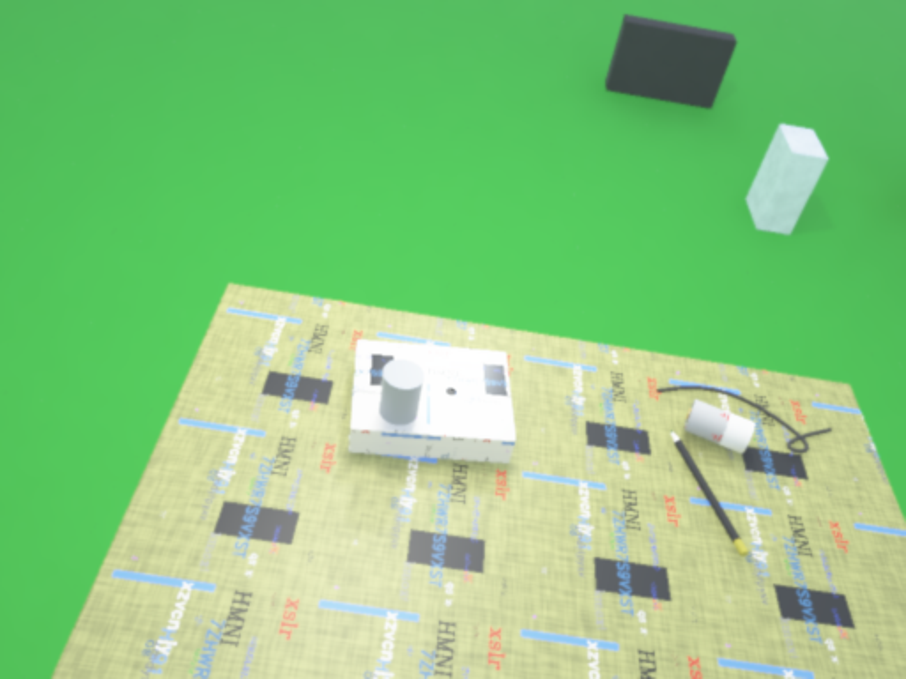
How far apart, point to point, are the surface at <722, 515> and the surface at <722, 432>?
approximately 9.2 centimeters
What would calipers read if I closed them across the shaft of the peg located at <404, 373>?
approximately 3.7 centimeters
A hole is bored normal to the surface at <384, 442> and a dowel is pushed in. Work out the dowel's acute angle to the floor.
approximately 0 deg
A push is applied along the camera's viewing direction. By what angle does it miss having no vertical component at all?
approximately 42 deg
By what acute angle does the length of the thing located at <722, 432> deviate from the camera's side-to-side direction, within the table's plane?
approximately 24 deg
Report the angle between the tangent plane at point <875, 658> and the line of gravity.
approximately 90 deg
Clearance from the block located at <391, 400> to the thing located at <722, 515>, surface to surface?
approximately 17.0 centimeters
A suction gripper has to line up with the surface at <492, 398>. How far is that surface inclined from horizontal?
approximately 0 deg
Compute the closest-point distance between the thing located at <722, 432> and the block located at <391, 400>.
approximately 18.2 centimeters
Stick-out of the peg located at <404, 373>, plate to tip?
approximately 4.8 centimeters
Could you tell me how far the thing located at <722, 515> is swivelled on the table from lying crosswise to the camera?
approximately 74 deg
